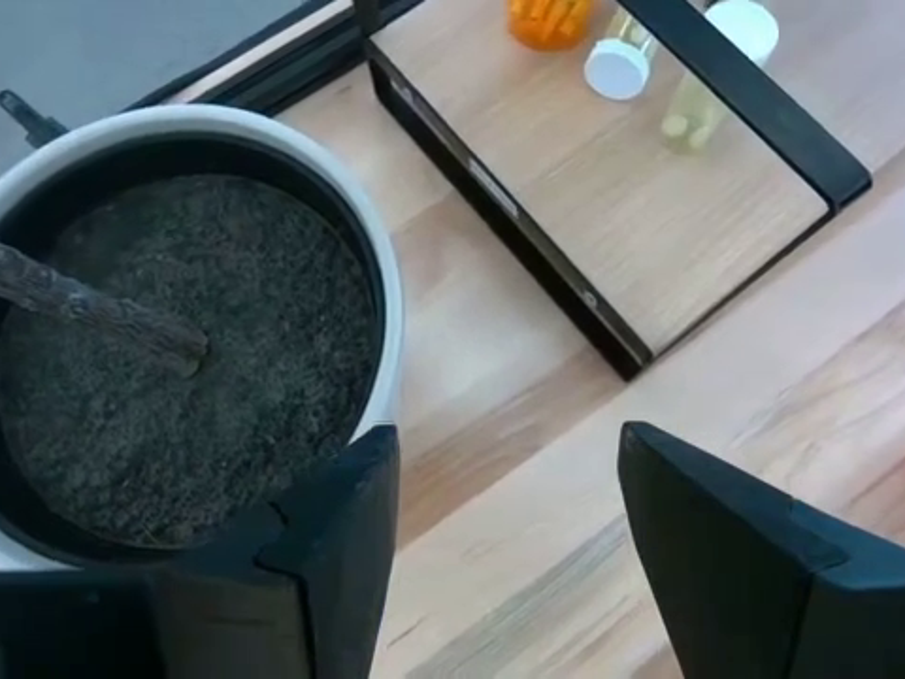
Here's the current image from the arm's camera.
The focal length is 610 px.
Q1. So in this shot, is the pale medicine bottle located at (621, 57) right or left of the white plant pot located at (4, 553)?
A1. right

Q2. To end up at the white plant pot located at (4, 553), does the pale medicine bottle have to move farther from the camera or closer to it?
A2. closer

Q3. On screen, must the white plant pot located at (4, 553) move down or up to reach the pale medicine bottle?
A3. up

